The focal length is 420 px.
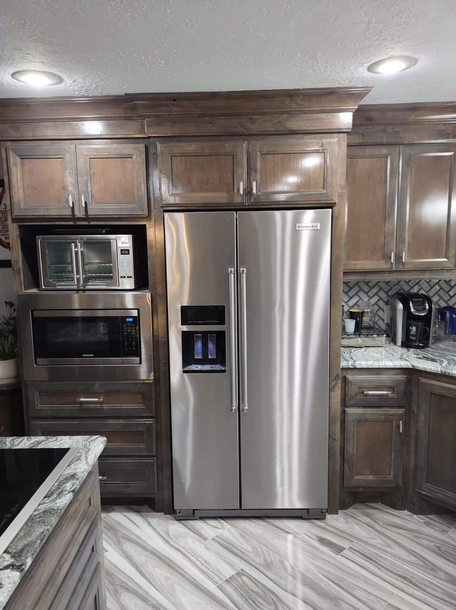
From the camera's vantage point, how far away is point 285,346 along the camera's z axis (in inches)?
94.1

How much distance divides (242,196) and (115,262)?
81cm

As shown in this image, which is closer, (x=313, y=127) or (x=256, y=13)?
(x=256, y=13)

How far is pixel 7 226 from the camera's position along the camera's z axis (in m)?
3.01

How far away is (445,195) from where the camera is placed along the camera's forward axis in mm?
2602

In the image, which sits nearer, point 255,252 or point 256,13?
point 256,13

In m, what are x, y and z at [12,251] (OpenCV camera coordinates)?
(-1.25, -0.31, 2.43)

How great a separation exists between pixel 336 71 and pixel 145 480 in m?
2.48

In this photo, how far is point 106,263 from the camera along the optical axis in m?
2.41

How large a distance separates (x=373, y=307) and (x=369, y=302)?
51mm

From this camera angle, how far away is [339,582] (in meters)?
2.07

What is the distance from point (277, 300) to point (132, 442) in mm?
1231

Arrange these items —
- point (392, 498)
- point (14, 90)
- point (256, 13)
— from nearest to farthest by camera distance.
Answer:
point (256, 13), point (14, 90), point (392, 498)

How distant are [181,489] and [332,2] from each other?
2.49 metres

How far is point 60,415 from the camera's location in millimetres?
2535

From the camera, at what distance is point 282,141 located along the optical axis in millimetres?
2285

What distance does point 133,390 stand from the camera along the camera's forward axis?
2.52m

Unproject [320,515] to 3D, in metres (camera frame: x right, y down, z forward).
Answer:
(0.56, 1.28, 2.55)

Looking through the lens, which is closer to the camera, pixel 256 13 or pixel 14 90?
pixel 256 13

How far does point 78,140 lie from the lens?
2359 mm

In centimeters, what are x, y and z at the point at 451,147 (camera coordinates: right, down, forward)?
(137, -96, 257)

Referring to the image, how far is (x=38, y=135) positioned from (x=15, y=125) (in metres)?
0.14

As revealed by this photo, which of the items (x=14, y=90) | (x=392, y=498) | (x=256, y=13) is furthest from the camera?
(x=392, y=498)
